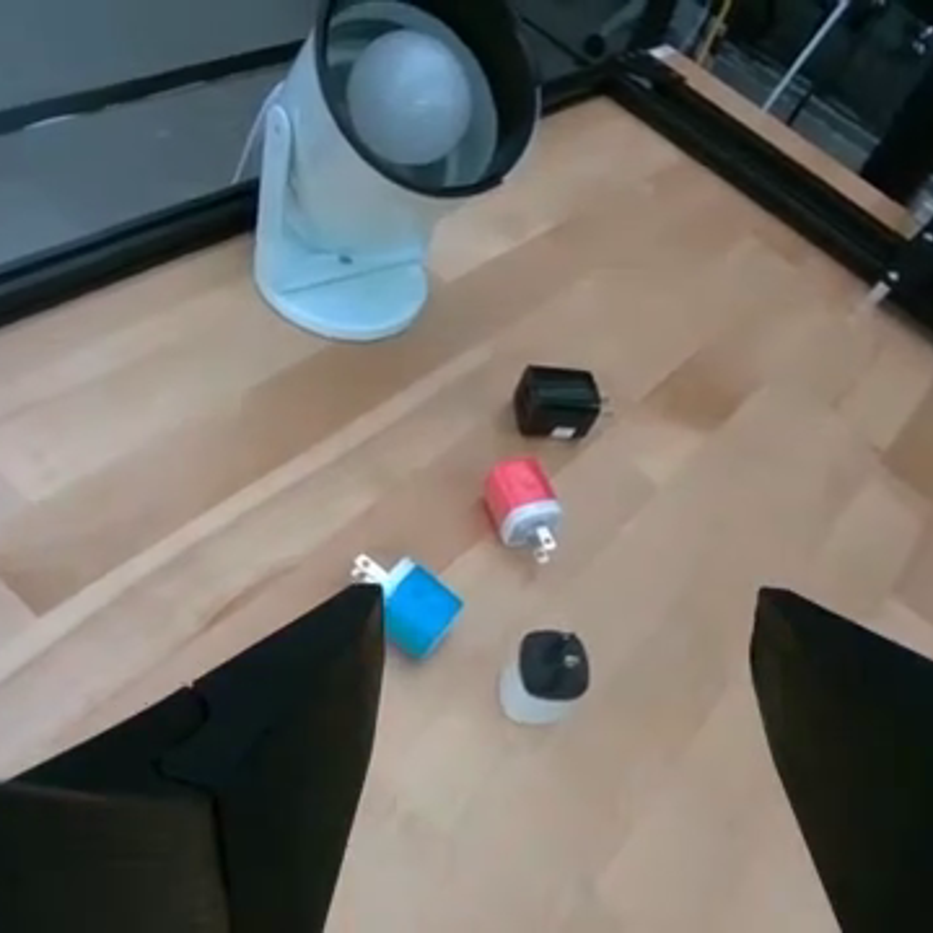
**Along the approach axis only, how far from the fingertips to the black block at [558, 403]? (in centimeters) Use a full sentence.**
Depth-wise, along the approach, the black block at [558, 403] lies in front of the fingers by 35.9 centimeters.

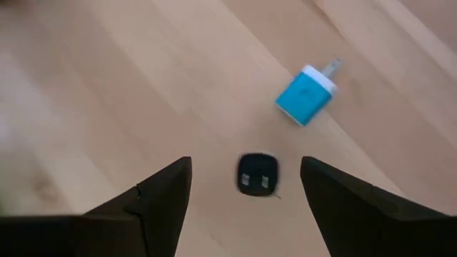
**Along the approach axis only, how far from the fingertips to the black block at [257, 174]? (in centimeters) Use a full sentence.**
Depth-wise, along the approach, the black block at [257, 174] lies in front of the fingers by 3.6 centimeters.

